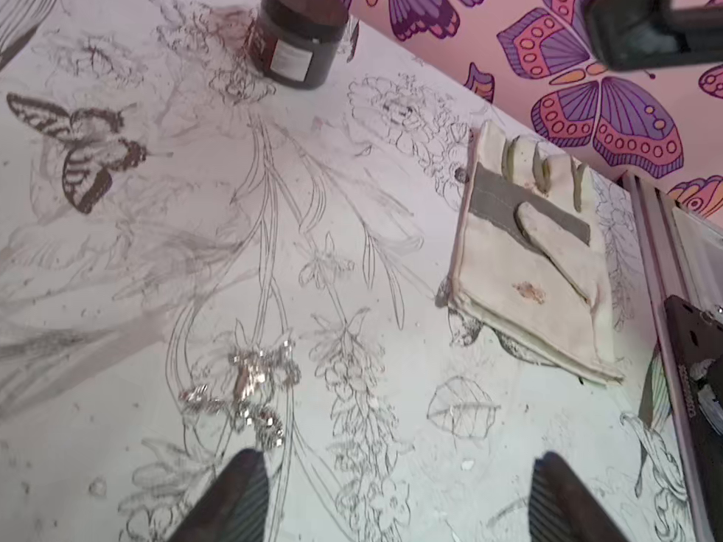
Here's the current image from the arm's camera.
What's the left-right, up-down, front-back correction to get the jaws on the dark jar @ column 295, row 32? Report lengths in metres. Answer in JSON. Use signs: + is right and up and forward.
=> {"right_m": -0.083, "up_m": 0.021, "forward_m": 0.337}
